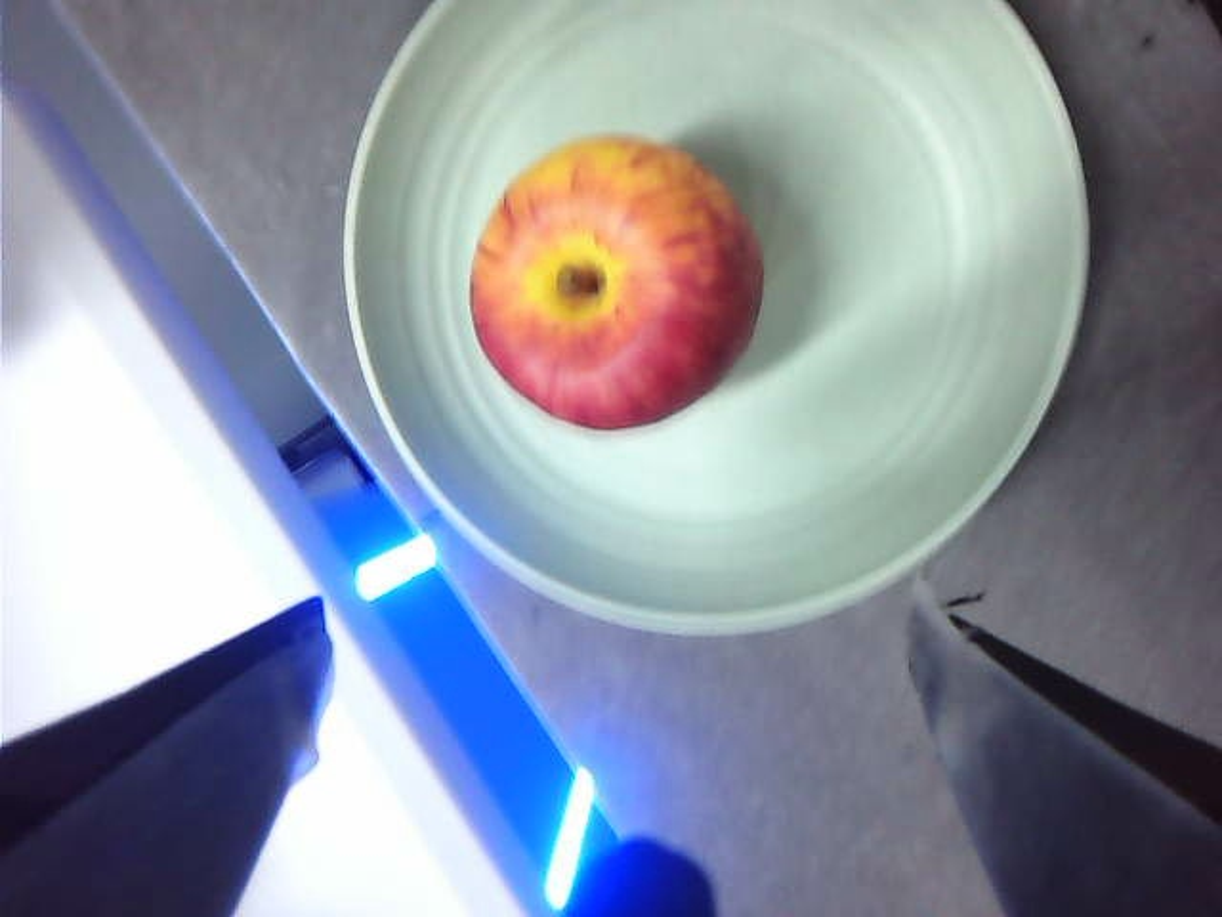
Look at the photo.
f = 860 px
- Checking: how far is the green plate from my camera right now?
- roughly 24.9 centimeters
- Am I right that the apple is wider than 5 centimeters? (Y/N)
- Y
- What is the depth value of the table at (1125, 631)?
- roughly 25.5 centimeters
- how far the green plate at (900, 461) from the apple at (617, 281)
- roughly 10.6 centimeters
